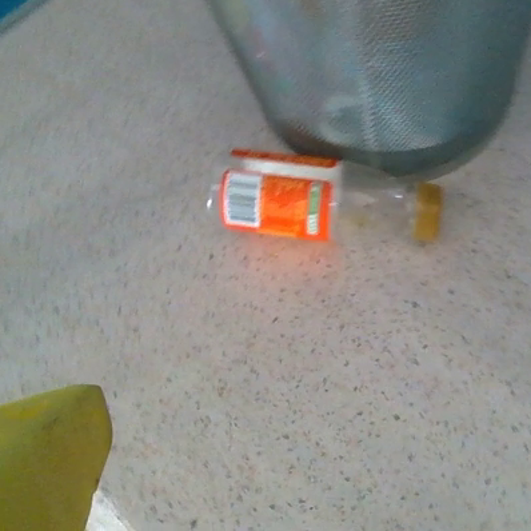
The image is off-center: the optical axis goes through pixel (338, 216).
Question: The camera defines the axes x right, y down, z forward. What's the position of the orange label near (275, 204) relative to it in inches?
Answer: (-1.6, -0.3, 13.6)

Question: where is the barcode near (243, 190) relative to the camera? answer as x, y, z in inches, using x right, y down, z forward.
Answer: (-2.5, -0.7, 13.7)

